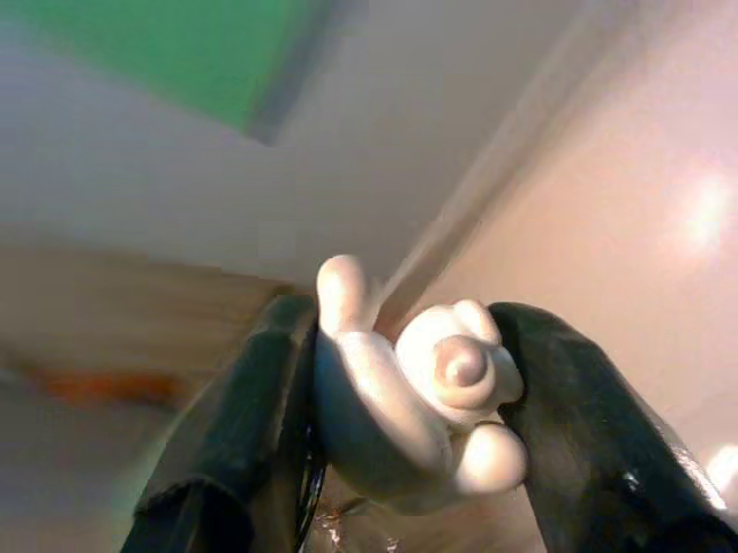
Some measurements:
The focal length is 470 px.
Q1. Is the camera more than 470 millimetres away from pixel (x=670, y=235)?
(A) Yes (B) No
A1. A

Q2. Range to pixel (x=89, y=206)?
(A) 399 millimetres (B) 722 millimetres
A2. B

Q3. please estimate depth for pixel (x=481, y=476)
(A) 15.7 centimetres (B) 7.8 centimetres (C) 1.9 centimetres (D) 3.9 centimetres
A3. B

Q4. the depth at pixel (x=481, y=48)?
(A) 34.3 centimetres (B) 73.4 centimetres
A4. B

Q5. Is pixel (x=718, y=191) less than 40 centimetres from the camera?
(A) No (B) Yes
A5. A

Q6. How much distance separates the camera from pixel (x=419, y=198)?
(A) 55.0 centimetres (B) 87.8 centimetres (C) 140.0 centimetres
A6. B

